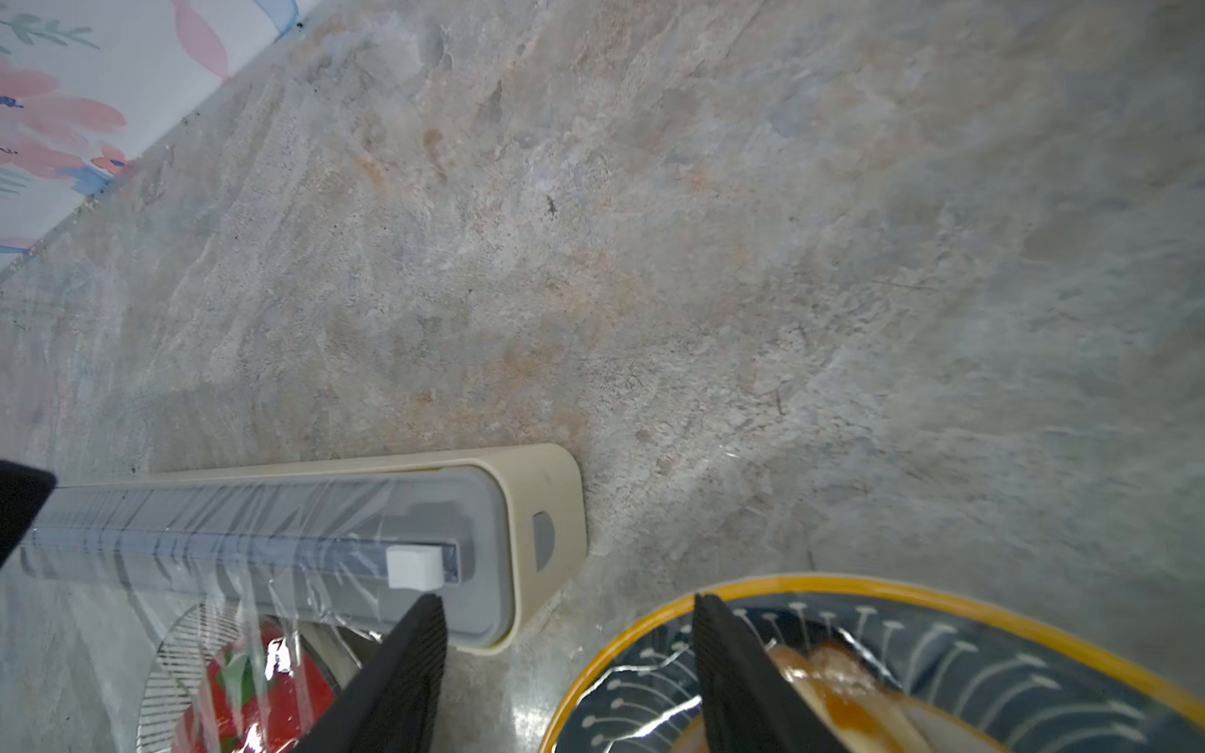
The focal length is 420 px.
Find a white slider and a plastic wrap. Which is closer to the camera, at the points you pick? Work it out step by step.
White slider: at (411, 566), depth: about 13.2 cm
Plastic wrap: at (196, 573), depth: about 17.8 cm
Compare the depths: 13.2 < 17.8
Closer to the camera: white slider
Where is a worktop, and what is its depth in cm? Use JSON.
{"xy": [717, 260], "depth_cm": 16.0}
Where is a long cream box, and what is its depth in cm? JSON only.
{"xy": [562, 494], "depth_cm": 16.1}
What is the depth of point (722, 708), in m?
0.078
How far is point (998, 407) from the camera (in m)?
0.127
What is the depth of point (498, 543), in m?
0.134
